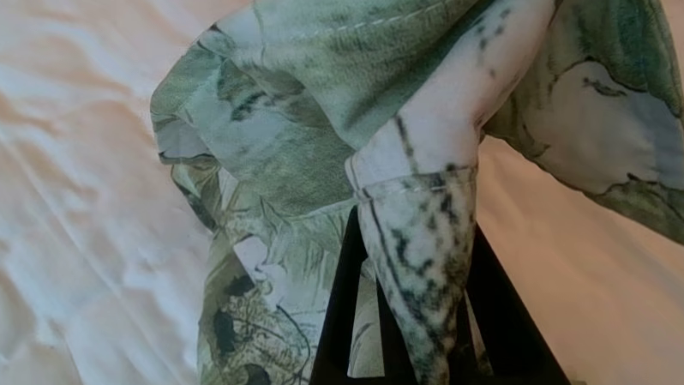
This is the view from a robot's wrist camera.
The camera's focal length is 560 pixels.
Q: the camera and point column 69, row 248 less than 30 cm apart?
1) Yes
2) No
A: 2) No
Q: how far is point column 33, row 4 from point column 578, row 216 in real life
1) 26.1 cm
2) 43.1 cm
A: 2) 43.1 cm
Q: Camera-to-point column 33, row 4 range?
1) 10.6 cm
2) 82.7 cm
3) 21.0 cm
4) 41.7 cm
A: 4) 41.7 cm
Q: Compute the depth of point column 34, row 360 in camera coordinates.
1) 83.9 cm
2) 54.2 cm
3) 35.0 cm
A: 3) 35.0 cm
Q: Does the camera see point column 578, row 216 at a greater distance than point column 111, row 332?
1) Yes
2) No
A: 1) Yes
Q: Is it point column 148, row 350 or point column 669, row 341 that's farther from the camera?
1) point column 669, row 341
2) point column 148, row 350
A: 1) point column 669, row 341
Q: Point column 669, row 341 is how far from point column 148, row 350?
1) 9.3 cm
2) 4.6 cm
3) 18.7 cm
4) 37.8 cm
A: 4) 37.8 cm
